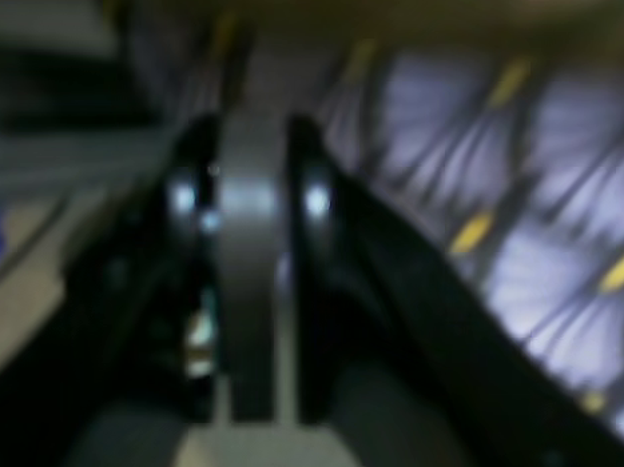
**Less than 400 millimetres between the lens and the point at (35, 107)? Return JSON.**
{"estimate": true}

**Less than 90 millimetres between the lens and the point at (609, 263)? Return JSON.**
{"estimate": false}

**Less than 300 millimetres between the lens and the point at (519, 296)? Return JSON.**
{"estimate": true}

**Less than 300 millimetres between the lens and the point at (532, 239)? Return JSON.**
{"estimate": true}

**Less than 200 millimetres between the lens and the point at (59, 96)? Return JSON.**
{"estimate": false}

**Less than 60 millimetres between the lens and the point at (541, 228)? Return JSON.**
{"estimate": false}

